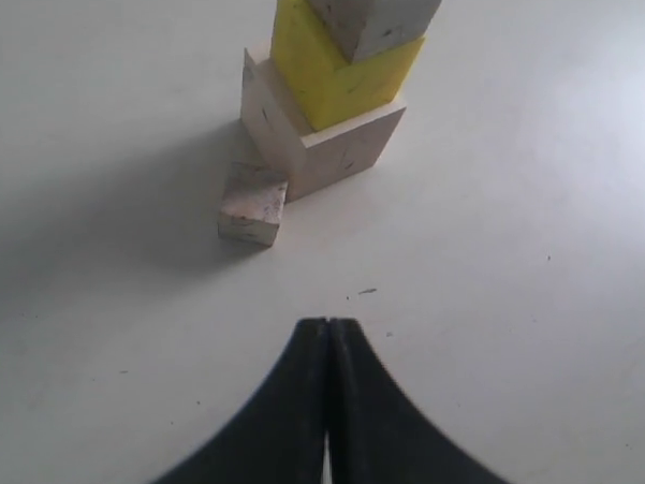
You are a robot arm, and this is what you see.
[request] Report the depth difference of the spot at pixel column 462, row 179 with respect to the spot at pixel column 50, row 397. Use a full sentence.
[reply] Subtracting the depth of the spot at pixel column 50, row 397 from that of the spot at pixel column 462, row 179 gives 108 millimeters.
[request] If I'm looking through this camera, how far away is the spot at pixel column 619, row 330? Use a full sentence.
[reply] The depth of the spot at pixel column 619, row 330 is 399 millimeters.
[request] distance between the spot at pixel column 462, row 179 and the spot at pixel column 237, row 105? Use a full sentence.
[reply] In the real scene, the spot at pixel column 462, row 179 and the spot at pixel column 237, row 105 are separated by 187 millimeters, point to point.
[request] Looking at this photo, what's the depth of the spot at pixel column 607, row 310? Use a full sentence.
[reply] The spot at pixel column 607, row 310 sits 403 millimeters from the camera.
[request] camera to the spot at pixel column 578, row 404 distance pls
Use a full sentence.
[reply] Looking through the camera, the spot at pixel column 578, row 404 is about 372 millimeters away.
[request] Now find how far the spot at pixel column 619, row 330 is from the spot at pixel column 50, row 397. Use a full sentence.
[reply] As the crow flies, the spot at pixel column 50, row 397 to the spot at pixel column 619, row 330 is 388 millimeters.
